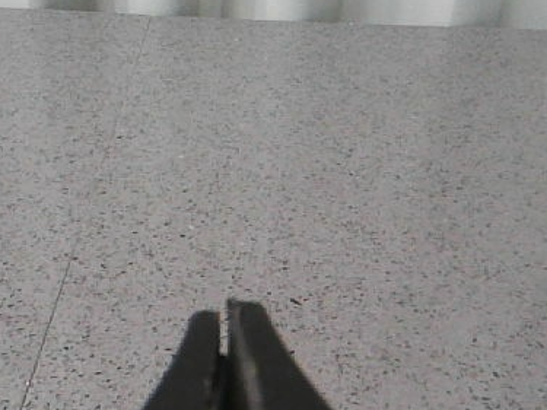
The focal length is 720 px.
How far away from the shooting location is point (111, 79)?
1.828 feet

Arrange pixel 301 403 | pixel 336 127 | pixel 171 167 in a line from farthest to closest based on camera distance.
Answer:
pixel 336 127
pixel 171 167
pixel 301 403

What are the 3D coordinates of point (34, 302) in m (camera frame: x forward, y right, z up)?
(0.367, -0.124, -0.051)

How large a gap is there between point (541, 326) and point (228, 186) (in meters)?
0.194

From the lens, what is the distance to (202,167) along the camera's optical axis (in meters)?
0.473

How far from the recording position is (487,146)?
0.518 m

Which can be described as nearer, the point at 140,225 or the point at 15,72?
the point at 140,225

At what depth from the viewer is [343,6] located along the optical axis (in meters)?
0.698

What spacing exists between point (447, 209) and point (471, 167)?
0.056 m

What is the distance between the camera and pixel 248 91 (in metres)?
0.557

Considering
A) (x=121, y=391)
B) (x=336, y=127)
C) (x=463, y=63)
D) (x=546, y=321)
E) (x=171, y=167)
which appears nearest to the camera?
(x=121, y=391)

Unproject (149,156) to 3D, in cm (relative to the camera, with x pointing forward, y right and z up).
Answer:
(47.8, -8.3, 3.2)

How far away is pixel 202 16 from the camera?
2.258 feet

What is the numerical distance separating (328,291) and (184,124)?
18.5cm

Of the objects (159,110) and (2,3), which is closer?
(159,110)

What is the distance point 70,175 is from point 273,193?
131 millimetres

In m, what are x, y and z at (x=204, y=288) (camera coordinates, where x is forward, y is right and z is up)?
(0.385, -0.037, -0.044)

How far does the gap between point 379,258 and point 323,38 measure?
292mm

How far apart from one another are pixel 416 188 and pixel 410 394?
0.536 feet

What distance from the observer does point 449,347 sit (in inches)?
14.50

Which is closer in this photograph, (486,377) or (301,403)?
(301,403)

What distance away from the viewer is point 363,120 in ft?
1.756

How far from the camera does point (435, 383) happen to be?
1.150 feet
